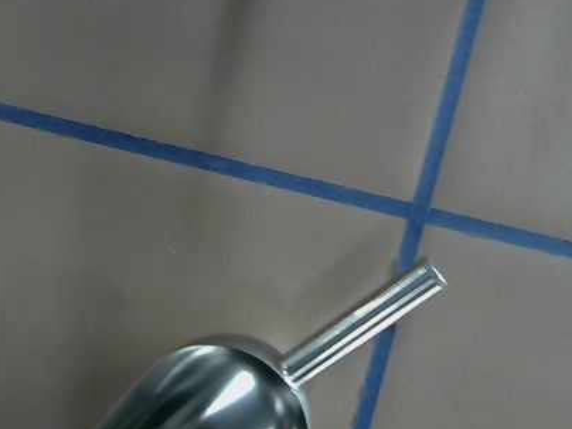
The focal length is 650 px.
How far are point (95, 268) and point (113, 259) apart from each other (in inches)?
0.48

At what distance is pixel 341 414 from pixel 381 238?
107 millimetres

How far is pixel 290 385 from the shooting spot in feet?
1.123

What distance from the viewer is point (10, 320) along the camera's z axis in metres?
0.393

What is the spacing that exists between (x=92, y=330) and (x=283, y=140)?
0.161 meters

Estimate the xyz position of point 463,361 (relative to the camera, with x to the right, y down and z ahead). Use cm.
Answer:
(10.4, 8.6, 39.3)

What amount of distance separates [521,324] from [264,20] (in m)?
0.232

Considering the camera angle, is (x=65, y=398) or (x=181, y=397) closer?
(x=181, y=397)

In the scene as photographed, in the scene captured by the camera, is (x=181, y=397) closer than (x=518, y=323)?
Yes

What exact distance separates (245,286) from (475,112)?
0.549 feet

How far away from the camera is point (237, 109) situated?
37.8 centimetres

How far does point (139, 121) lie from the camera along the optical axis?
379mm

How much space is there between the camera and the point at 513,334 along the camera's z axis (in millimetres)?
391

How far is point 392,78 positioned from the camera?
0.375 m

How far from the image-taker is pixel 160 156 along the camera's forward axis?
38.1cm

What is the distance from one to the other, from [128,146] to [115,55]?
5.3 centimetres

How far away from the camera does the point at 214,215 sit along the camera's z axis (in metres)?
0.385

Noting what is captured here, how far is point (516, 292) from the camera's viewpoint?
0.389m

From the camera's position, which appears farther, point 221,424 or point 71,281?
point 71,281

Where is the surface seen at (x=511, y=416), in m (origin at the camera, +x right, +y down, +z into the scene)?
(0.132, 0.119, 0.397)

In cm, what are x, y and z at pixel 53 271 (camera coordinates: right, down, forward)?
(-13.9, 3.4, 38.9)
